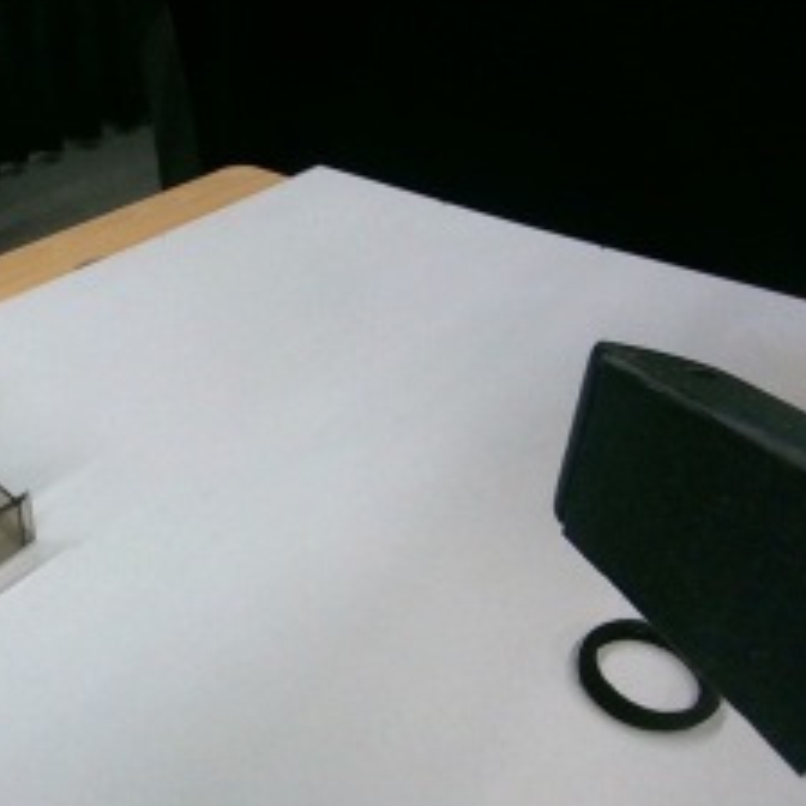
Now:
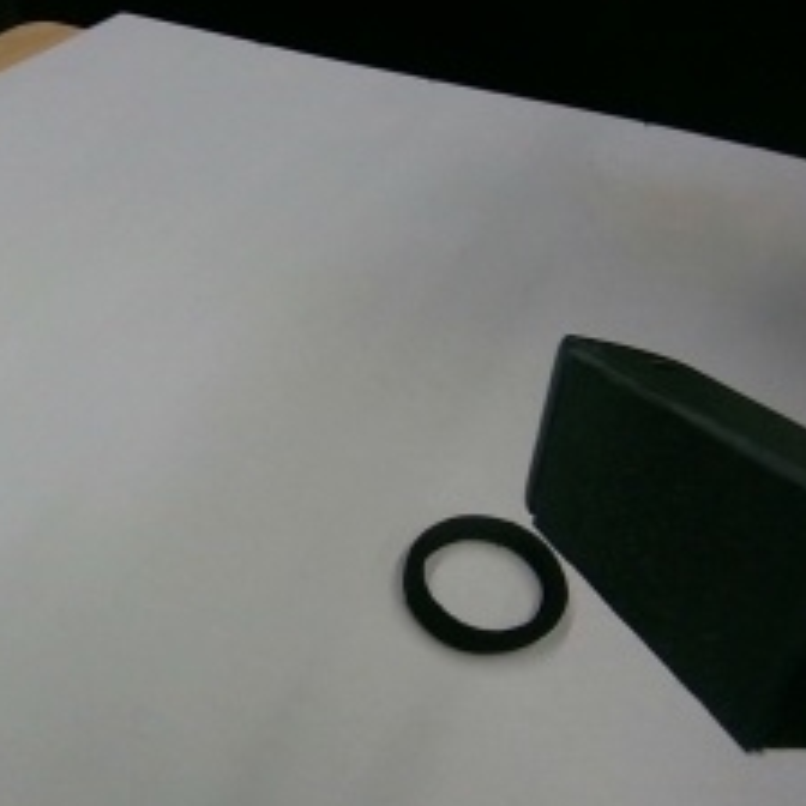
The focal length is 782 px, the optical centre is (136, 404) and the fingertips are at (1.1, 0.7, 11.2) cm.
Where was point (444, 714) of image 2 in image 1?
[614, 773]
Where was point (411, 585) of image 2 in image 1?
[585, 667]
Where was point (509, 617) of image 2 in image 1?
[670, 703]
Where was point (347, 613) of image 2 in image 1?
[531, 682]
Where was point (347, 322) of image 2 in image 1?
[525, 452]
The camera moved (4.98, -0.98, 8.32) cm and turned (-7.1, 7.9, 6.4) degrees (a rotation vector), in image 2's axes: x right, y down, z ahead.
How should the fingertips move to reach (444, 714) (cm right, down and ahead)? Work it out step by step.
In image 1: (614, 773)
Lens distortion: small
With the camera's turn undone = (614, 773) rotated by (7.1, -7.9, -6.4) degrees = (488, 597)
Parallax in y = 597 - 714 = -117 px
Pixels from centre = 597 - 404 = 193 px
Depth = (focal length · move down - pixels from centre · move ahead) / parallax = (782 · (-0.98) - 193 · 8.32) / (-117) = (-766.36 - 1605.76) / (-117) = -2372.12 / (-117) = 20.3 cm
Right of the camera = (x - centre x) · depth / focal length = (444 - 136) · 20.3 / 782 = 8.0 cm
Down from the camera = (y - centre y) · depth / focal length = (714 - 404) · 20.3 / 782 = 8.0 cm
From the fingertips = (right, down, depth) - fingertips = (8.0, 8.0, 20.3) - (1.1, 0.7, 11.2) = (6.9, 7.3, 9.1) cm
If I closed now, would that point be between the fingertips? no
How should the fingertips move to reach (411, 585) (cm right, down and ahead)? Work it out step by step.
In image 1: (585, 667)
Lens distortion: small
With the camera's turn undone = (585, 667) rotated by (7.1, -7.9, -6.4) degrees = (460, 509)
Parallax in y = 509 - 585 = -76 px
Pixels from centre = 509 - 404 = 105 px
Depth = (focal length · move down - pixels from centre · move ahead) / parallax = (782 · (-0.98) - 105 · 8.32) / (-76) = (-766.36 - 873.6) / (-76) = -1639.96 / (-76) = 21.6 cm
Right of the camera = (x - centre x) · depth / focal length = (411 - 136) · 21.6 / 782 = 7.6 cm
Down from the camera = (y - centre y) · depth / focal length = (585 - 404) · 21.6 / 782 = 5.0 cm
From the fingertips = (right, down, depth) - fingertips = (7.6, 5.0, 21.6) - (1.1, 0.7, 11.2) = (6.5, 4.3, 10.4) cm
If I closed now, would that point be between the fingertips? no
